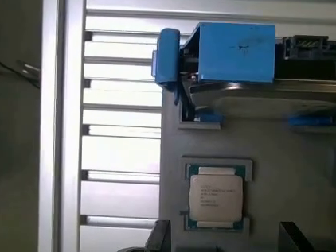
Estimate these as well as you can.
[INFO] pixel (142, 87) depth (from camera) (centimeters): 27.3
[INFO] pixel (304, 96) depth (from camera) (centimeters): 12.7
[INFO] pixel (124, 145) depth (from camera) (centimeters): 27.4
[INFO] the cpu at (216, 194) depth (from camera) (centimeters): 24.4
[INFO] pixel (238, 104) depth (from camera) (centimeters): 16.8
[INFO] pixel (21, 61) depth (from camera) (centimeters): 112.4
